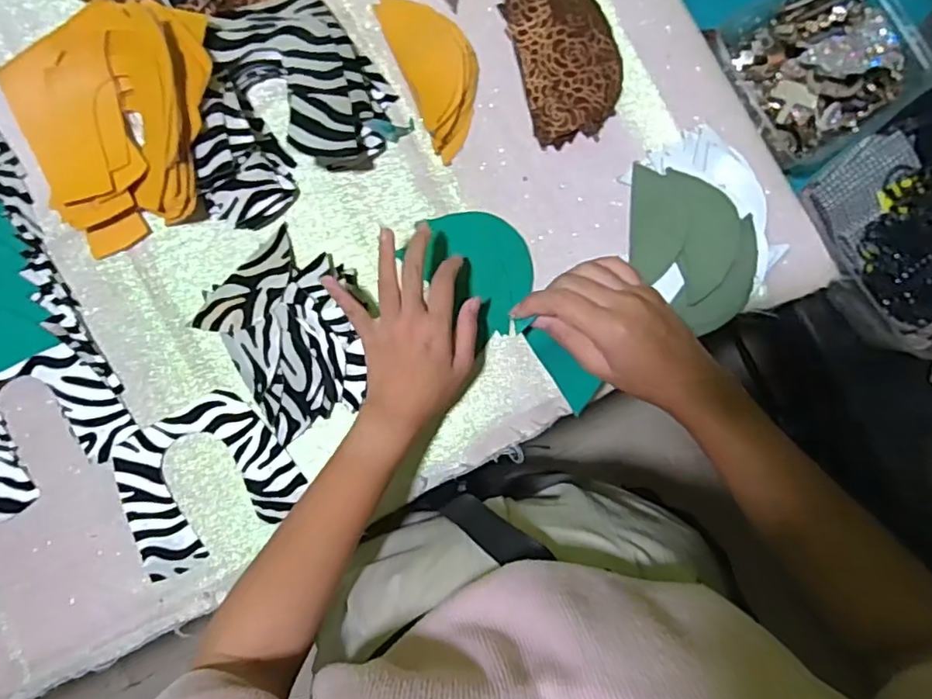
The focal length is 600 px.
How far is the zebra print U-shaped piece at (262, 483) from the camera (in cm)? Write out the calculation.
Opposite edges: (129, 528), (284, 446)
Physical size ~ 15.0 cm
Size in pixels = sqrt((284 - 129)**2 + (528 - 446)**2) = 175 px
Distance from the camera = focal length * physical size / size in pixels = 600 * 15.0 / 175 = 51.4 cm
